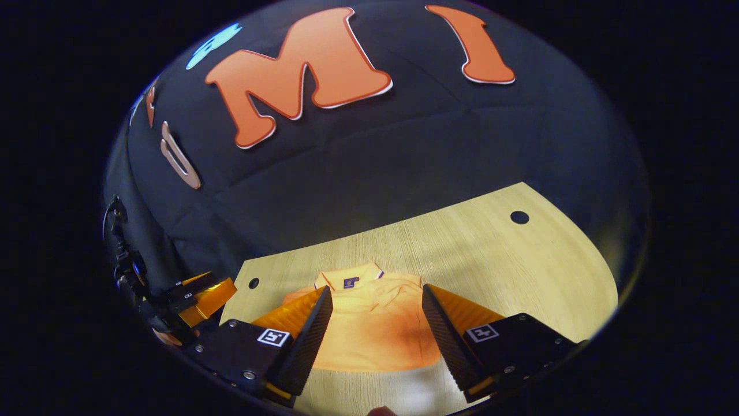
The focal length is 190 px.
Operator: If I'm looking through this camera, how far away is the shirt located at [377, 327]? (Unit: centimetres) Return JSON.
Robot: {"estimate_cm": 25.8}
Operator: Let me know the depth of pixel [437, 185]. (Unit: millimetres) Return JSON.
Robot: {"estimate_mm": 429}
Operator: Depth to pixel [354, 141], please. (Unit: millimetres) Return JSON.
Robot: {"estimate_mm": 337}
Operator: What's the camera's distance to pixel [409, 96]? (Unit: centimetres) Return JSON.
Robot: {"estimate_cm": 27.2}
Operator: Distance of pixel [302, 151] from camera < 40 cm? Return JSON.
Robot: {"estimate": true}
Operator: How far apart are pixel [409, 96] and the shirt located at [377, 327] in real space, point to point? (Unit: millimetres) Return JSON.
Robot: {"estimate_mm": 465}
